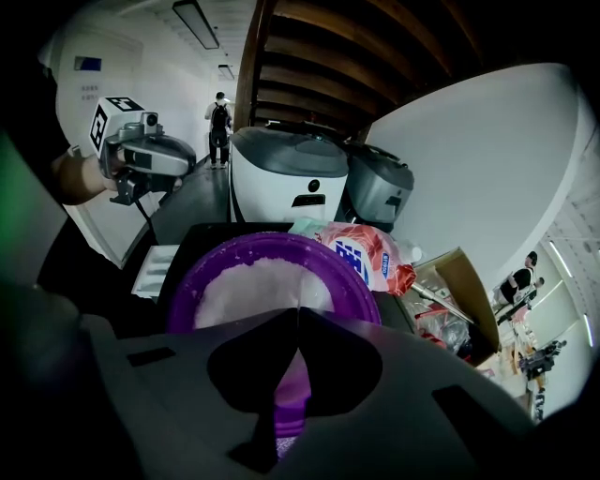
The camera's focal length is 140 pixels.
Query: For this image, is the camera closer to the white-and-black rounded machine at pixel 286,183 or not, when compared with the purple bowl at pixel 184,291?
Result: no
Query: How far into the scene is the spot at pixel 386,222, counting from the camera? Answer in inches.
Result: The distance between the lens and the spot at pixel 386,222 is 38.9 in.
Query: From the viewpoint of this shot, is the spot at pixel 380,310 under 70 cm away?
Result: yes
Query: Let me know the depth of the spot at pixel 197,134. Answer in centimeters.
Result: The distance between the lens and the spot at pixel 197,134 is 208.4 cm.
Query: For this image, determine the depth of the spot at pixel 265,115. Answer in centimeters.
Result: In this image, the depth of the spot at pixel 265,115 is roughly 124.2 cm.
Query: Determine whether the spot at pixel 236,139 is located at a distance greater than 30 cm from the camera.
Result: yes
